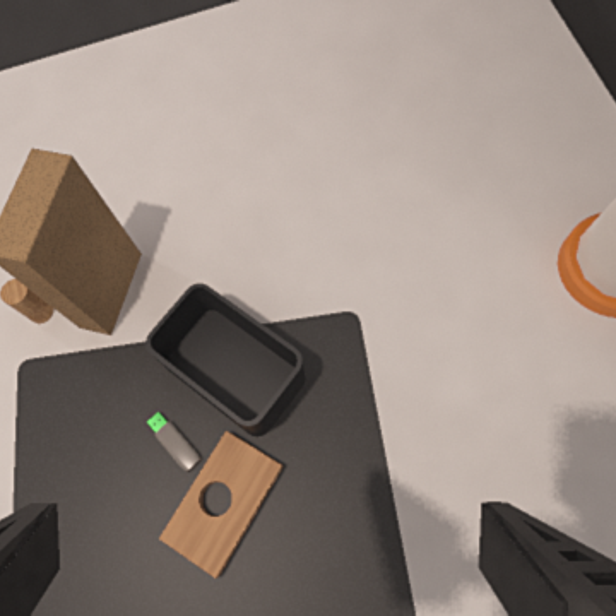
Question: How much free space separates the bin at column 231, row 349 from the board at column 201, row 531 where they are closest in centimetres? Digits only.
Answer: 0.8

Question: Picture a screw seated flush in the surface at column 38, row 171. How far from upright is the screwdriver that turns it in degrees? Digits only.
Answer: 0

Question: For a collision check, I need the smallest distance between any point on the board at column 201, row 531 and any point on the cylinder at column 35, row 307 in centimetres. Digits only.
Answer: 19.4

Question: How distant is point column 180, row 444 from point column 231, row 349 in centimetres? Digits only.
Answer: 8.7

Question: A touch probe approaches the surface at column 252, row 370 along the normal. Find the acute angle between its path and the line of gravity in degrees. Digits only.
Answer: 0

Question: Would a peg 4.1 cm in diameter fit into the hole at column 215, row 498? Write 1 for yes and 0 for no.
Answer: 0

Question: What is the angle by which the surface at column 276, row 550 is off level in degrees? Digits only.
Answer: 0

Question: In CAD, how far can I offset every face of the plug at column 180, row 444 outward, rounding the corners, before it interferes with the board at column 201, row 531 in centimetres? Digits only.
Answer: 0.7

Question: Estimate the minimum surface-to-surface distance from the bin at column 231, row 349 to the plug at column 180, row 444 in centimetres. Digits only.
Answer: 3.1

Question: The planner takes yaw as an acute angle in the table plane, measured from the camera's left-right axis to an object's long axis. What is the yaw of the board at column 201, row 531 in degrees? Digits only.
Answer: 60

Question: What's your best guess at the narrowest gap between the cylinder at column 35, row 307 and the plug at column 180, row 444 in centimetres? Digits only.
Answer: 13.6

